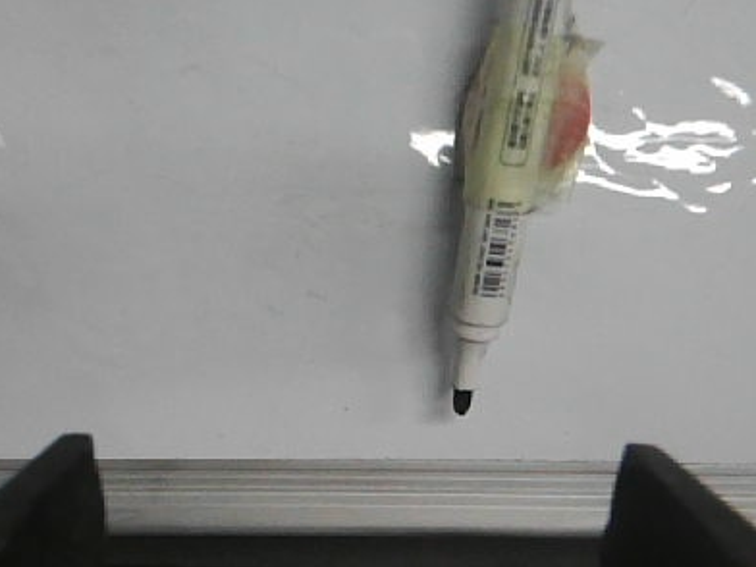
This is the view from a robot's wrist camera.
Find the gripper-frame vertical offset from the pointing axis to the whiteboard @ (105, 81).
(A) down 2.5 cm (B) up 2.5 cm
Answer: (B)
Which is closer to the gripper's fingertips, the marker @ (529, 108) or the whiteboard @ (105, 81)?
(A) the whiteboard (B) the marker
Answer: (B)
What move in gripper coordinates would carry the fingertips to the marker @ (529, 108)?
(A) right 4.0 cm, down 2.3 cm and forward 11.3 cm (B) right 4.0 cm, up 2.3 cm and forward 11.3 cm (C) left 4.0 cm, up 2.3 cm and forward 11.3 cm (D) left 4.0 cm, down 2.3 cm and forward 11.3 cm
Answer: (B)
